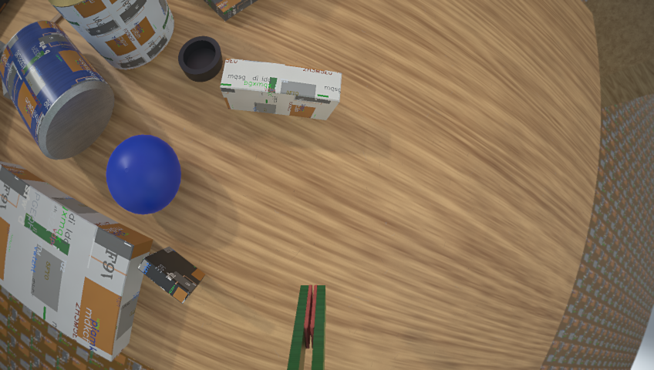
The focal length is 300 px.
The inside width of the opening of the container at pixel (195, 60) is 27 millimetres.
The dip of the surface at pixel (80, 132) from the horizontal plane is 90 deg.
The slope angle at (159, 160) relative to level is 48 deg.
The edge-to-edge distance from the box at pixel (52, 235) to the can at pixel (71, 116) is 28 millimetres.
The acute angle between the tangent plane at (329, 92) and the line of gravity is 90 deg.
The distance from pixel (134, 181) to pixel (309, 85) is 130 millimetres.
